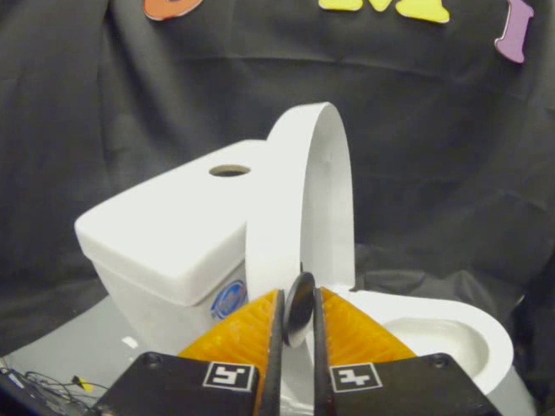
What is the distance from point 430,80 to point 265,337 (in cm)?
88.2

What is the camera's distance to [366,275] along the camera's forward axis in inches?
45.89

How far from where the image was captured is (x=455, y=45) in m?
0.54

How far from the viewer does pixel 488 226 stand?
2.807 feet

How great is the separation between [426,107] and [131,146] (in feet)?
3.59

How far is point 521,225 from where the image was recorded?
749 mm

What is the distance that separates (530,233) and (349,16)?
3.774 feet

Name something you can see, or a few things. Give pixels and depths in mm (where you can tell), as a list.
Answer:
- white tank [164, 232]: 186 mm
- small dark round disc [299, 306]
- white ceramic toilet bowl [451, 341]: 451 mm
- cloth wall [475, 147]: 733 mm
- white plastic toilet lid [308, 198]

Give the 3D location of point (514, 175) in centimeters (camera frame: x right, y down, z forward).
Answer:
(86.7, -11.4, 70.7)

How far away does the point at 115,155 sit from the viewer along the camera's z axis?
0.97m

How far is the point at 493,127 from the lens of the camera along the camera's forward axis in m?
0.66

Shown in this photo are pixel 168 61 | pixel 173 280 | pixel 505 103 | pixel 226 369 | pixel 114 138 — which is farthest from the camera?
pixel 114 138

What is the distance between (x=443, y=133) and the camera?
2.440 feet

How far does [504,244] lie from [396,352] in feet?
3.87

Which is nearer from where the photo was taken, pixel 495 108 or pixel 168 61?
pixel 495 108

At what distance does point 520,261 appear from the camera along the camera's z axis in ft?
2.58

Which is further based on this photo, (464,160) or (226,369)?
(464,160)

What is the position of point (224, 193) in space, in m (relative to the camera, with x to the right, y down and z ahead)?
(-0.052, -0.016, 0.259)
